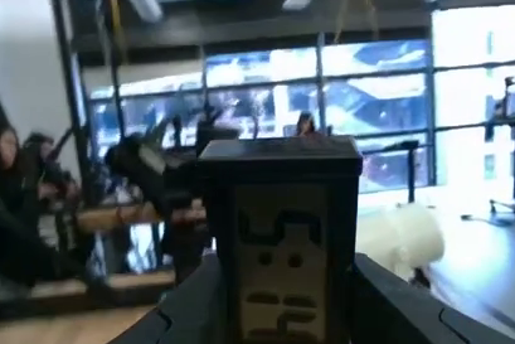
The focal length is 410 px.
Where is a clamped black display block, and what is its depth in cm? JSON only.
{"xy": [280, 182], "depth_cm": 8.9}
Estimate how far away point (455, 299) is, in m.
2.37
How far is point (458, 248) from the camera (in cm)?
317.6
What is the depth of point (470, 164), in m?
4.35
